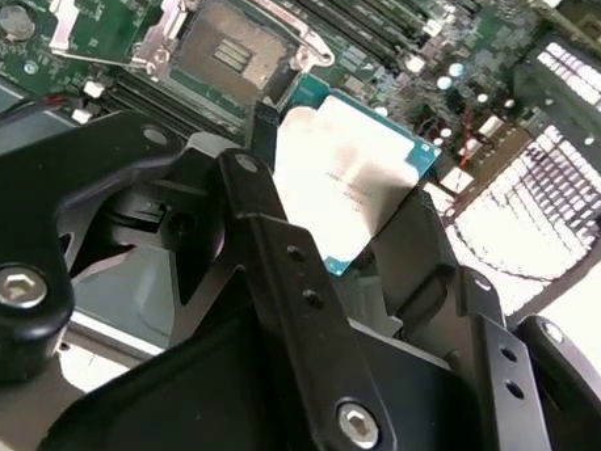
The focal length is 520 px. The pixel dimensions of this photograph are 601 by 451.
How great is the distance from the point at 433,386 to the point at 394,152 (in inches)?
2.93

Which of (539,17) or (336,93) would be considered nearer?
(336,93)

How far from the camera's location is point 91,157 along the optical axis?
9.1 centimetres

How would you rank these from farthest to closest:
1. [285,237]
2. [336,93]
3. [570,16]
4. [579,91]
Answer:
[570,16]
[579,91]
[336,93]
[285,237]

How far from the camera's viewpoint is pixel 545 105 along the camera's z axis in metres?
0.30

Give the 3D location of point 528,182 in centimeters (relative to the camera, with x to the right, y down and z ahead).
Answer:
(12.2, -2.3, 28.1)

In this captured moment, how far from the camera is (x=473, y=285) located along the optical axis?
11.9 centimetres

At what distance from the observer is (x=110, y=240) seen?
10.3 cm

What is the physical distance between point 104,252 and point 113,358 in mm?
147

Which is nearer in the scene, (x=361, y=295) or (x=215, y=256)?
(x=215, y=256)

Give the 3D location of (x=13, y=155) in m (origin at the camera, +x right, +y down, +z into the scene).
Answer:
(-0.047, -0.012, 0.083)

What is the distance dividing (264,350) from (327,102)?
0.08 m

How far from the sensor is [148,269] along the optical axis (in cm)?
27.2

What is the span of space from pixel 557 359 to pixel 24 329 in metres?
0.10

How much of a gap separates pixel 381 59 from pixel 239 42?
8.2 cm

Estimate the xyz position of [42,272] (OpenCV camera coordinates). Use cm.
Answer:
(-3.4, 0.6, 6.7)

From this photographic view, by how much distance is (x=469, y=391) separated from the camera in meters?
0.09

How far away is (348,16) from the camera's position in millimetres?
285

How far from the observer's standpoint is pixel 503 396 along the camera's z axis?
85mm

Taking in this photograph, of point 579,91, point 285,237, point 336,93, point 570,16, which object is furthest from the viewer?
point 570,16

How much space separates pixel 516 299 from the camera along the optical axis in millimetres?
248

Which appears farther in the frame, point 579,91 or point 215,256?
point 579,91

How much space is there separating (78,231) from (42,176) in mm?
12
